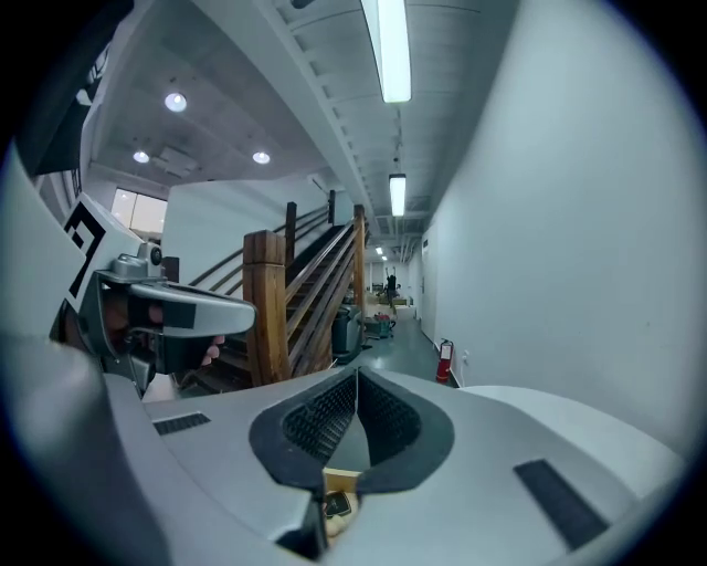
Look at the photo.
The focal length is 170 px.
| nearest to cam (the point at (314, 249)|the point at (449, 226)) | The point at (449, 226) |
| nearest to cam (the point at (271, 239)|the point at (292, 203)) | The point at (271, 239) |
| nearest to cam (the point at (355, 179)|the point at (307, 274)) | The point at (307, 274) |
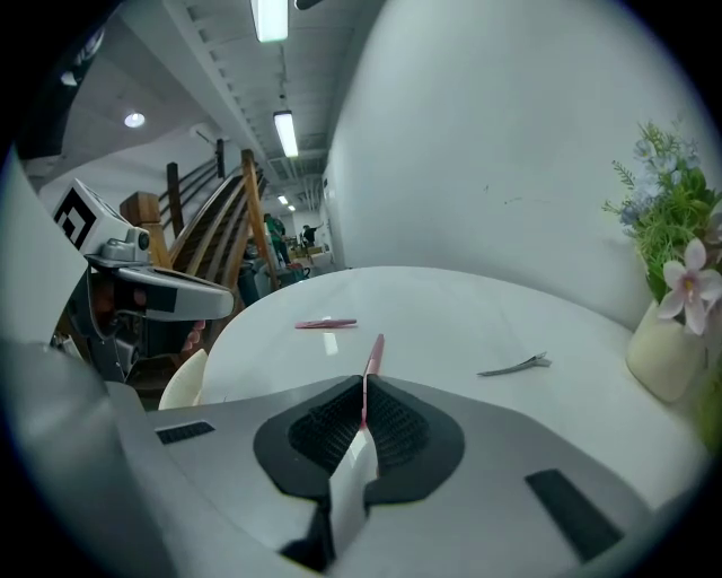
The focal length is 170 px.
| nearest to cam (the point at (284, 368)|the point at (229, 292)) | The point at (229, 292) |
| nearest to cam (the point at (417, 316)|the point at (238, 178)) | The point at (417, 316) |
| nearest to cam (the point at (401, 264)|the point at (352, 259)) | The point at (401, 264) |
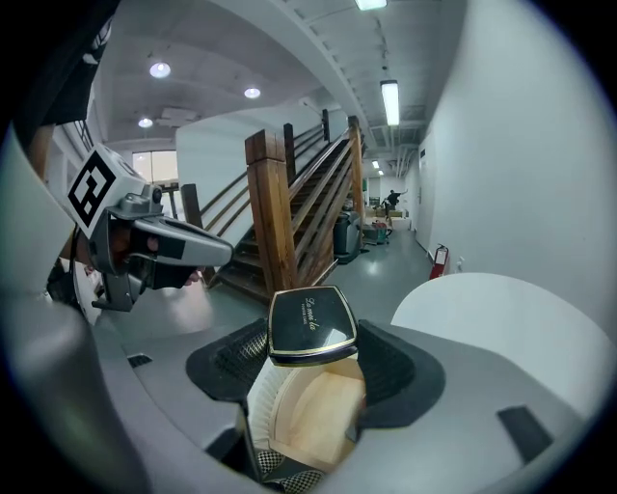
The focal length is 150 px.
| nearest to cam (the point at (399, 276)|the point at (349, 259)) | The point at (399, 276) |
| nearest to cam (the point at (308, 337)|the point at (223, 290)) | The point at (308, 337) |
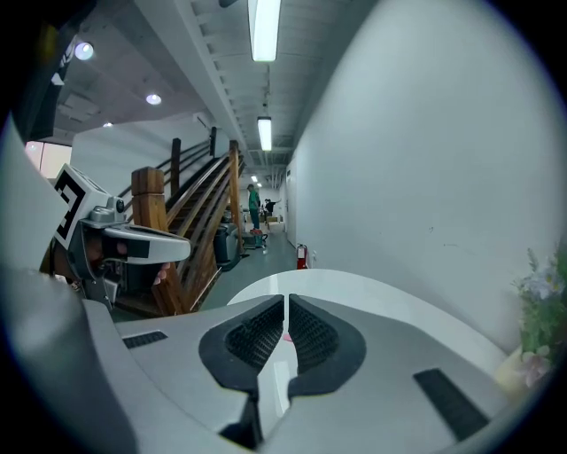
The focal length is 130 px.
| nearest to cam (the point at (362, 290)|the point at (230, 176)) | The point at (362, 290) |
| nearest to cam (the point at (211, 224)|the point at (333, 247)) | The point at (333, 247) |
